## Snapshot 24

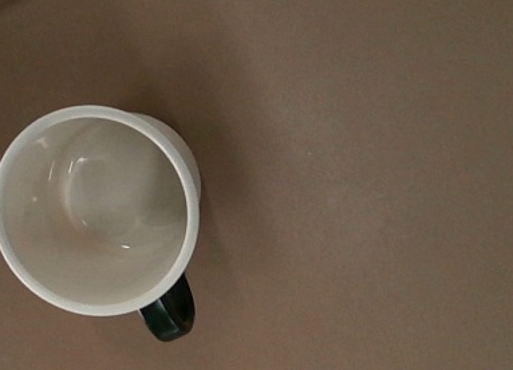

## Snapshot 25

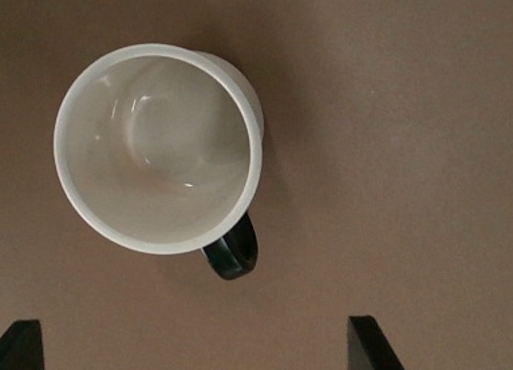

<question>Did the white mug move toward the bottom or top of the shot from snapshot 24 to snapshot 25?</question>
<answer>Top</answer>
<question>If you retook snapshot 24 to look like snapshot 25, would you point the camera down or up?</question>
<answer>Down</answer>
